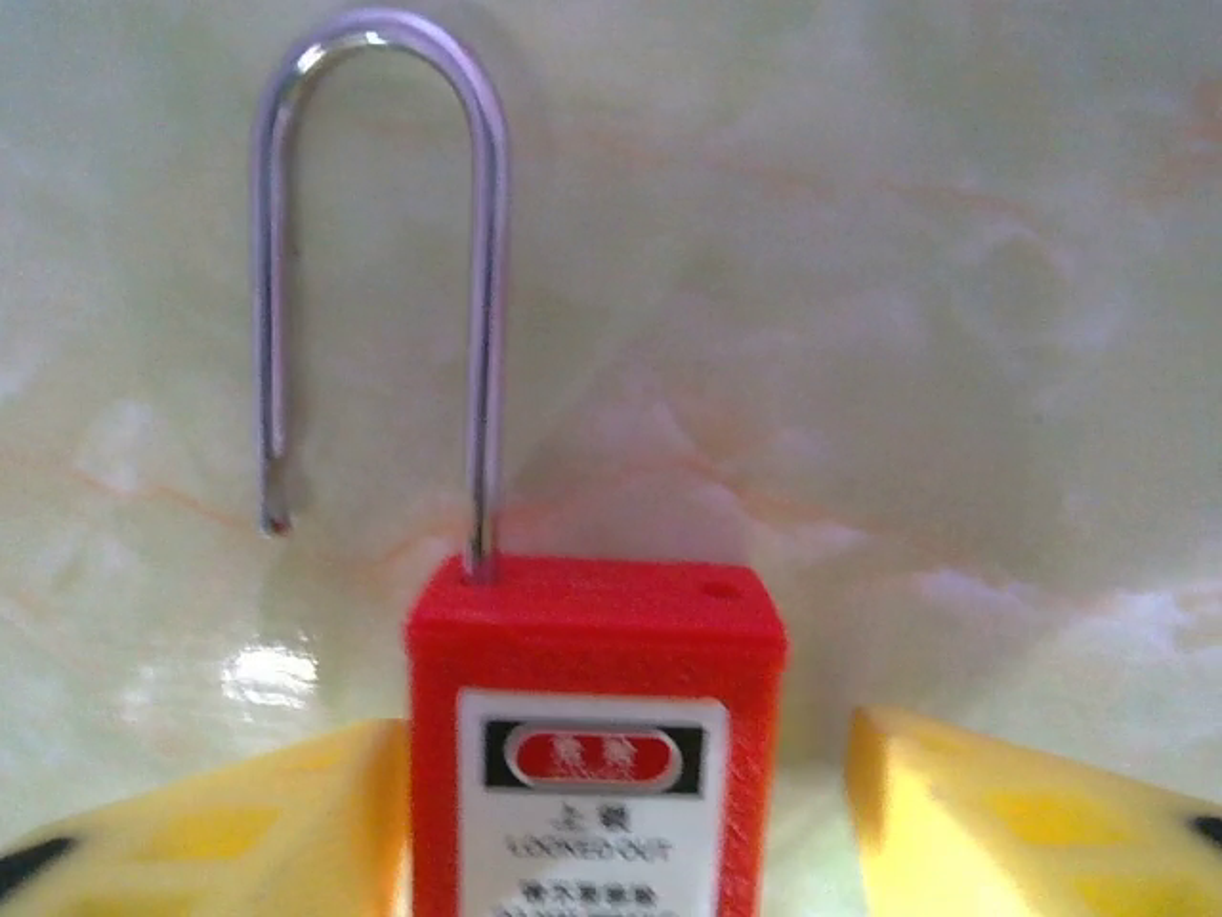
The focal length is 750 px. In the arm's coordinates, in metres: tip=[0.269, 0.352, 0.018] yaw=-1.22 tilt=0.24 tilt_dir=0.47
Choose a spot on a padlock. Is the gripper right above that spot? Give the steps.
Padlock: at (596, 698)
Spot straight below the gripper: (630, 751)
Error right in the image ≈ -0.002 m
Error up in the image ≈ 0.017 m
Image right, in the arm's axes = (cos(yaw), sin(yaw)) = (cos(-1.22), sin(-1.22)) = (0.344, -0.939)
Image up, in the arm's axes = (-sin(yaw), cos(yaw)) = (0.939, 0.344)
Move = error right × image right + error up × image up = -0.002 × (0.344, -0.939) + 0.017 × (0.939, 0.344) = (0.015, 0.008) m
Goal = tip + move = (0.269, 0.352) + (0.015, 0.008) = (0.284, 0.360) m
Distance to move = √(0.015² + 0.008²) = 0.017 m
Lined up (within 0.02 m)? 0.017 < 0.02, so yes
